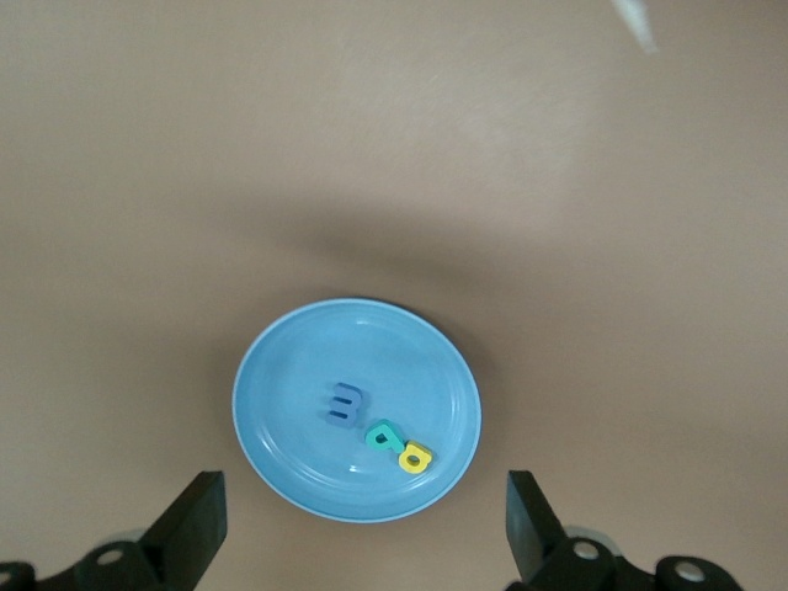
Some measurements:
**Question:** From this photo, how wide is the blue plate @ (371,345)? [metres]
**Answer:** It's about 0.197 metres across.

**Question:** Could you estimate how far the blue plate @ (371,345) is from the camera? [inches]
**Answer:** Roughly 14.9 inches.

